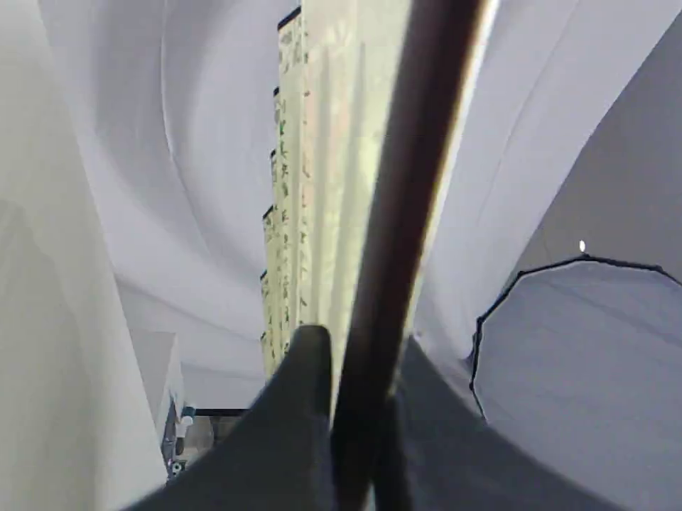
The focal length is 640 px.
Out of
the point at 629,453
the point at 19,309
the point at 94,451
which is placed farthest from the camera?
the point at 629,453

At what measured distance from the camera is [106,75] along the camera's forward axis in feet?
3.936

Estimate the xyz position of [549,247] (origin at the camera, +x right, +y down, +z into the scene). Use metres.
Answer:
(0.787, -0.032, 2.429)

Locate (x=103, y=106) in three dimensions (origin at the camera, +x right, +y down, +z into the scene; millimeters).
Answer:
(-467, -294, 1247)

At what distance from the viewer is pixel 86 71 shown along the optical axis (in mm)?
1189

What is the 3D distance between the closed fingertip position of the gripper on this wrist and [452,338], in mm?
2108

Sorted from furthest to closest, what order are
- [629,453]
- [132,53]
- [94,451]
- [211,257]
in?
[629,453], [211,257], [132,53], [94,451]

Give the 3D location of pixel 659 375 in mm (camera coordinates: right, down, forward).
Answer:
(1027, 386, 2110)

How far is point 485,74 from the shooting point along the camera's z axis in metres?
1.287

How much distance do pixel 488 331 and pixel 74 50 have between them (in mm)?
1598

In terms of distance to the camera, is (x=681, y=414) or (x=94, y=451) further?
(x=681, y=414)

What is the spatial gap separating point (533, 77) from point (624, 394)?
124.5cm

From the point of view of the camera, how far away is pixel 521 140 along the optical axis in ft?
4.819

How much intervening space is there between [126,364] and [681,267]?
3293mm

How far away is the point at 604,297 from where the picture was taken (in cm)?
222.8

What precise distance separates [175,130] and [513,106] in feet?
2.354

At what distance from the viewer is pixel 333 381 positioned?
0.318ft

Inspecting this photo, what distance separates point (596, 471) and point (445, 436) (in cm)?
218.3

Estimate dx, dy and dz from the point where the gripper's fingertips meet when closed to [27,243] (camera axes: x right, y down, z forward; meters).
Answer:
(-0.158, -0.028, 0.199)

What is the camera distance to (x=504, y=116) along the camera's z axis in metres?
1.390

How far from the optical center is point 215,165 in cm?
138.8

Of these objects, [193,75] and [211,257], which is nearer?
[193,75]

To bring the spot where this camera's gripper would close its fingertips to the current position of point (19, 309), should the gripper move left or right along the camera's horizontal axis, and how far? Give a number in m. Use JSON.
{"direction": "left", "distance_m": 0.161}

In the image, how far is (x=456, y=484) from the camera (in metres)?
0.068

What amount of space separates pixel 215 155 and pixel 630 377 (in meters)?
1.546

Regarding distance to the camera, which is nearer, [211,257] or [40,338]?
[40,338]

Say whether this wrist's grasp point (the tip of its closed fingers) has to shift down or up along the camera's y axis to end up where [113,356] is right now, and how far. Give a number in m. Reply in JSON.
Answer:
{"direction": "down", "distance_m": 0.058}
